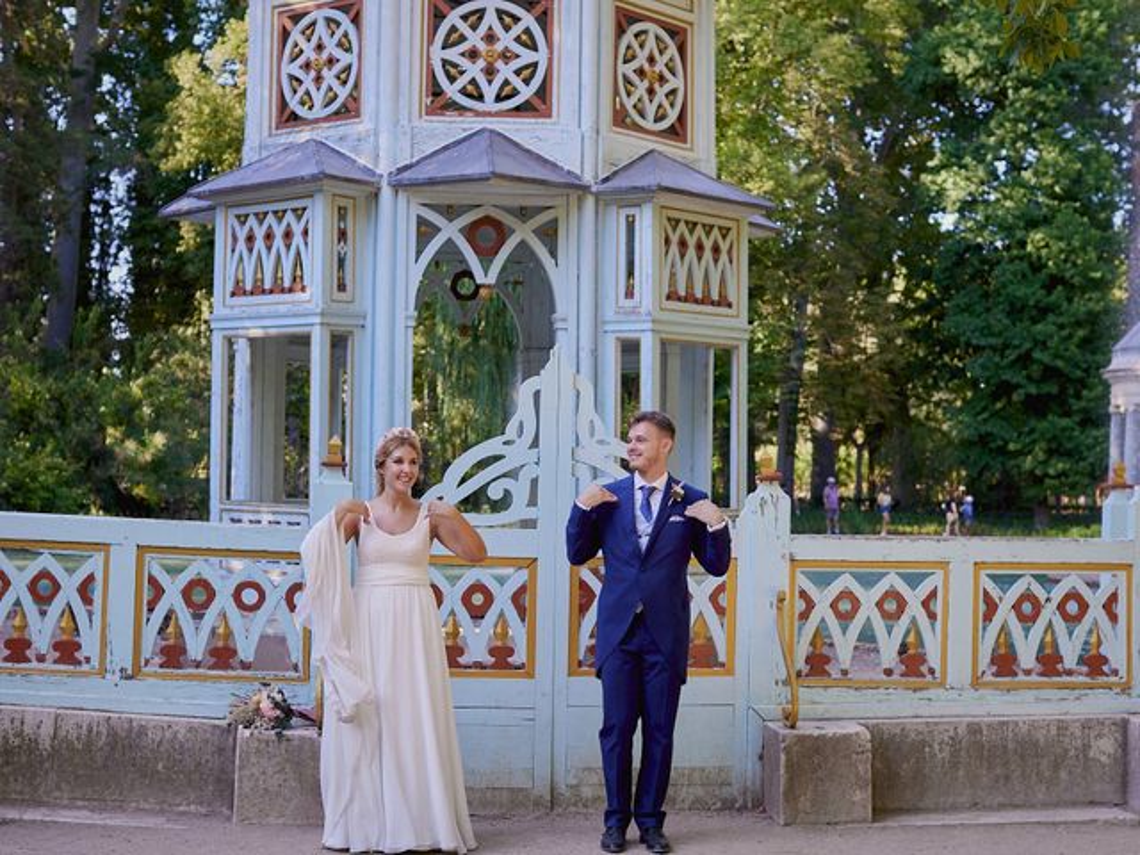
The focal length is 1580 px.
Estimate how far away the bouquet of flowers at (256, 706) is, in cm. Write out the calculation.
Opposite edges: (227, 712), (295, 712)
Actual size ~ 31.6 cm
Size in pixels = 295 - 227 = 68 px
Depth = focal length * actual size / size in pixels = 1580 * 31.6 / 68 = 734.2 cm
